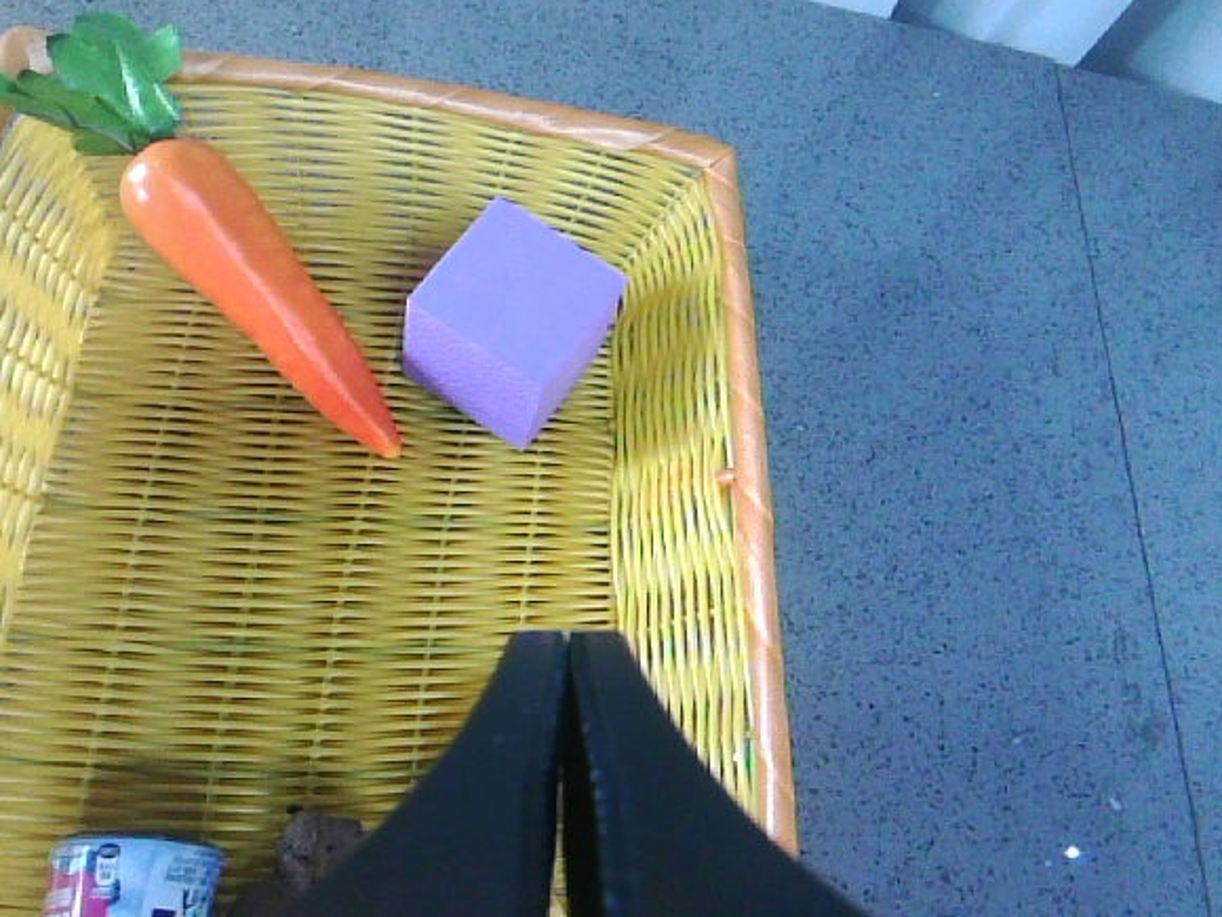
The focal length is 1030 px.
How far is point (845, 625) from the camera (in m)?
0.430
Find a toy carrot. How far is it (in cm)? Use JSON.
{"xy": [186, 199], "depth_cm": 36.4}
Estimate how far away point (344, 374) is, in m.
0.387
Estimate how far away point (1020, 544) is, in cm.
46.4
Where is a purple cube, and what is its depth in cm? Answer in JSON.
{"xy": [510, 315], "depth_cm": 37.2}
